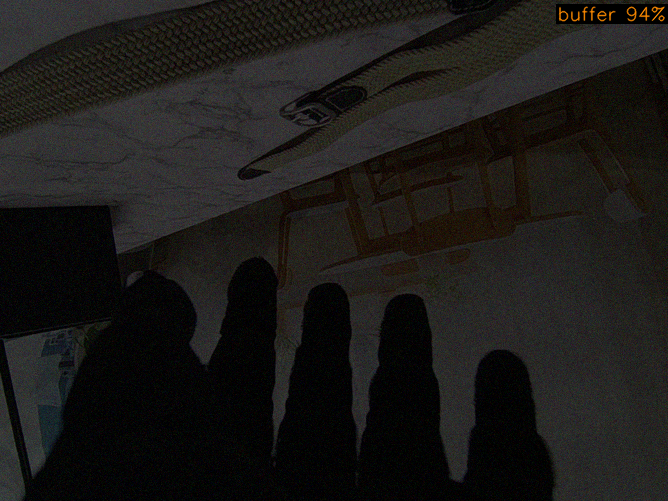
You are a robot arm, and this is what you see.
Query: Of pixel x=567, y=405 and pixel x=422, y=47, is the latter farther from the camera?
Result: nope
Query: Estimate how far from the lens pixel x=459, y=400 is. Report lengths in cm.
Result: around 59.6 cm
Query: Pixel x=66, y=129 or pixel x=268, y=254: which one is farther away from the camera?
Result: pixel x=268, y=254
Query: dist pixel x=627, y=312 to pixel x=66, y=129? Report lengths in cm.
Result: around 70.8 cm
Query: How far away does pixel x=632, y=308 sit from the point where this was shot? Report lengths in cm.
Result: around 55.7 cm
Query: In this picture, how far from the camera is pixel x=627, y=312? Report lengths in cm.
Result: around 55.8 cm
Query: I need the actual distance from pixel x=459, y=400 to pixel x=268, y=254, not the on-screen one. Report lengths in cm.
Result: around 42.7 cm
